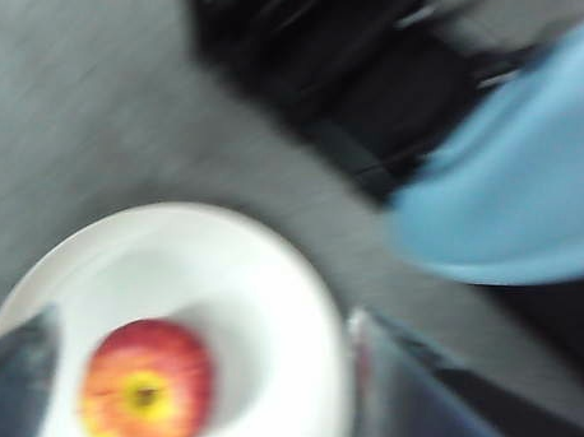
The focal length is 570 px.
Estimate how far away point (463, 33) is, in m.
0.369
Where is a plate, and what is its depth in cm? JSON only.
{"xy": [200, 265], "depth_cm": 33.4}
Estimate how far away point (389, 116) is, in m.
0.349
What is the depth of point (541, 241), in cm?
22.6
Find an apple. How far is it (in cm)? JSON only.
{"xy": [146, 391], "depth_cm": 26.3}
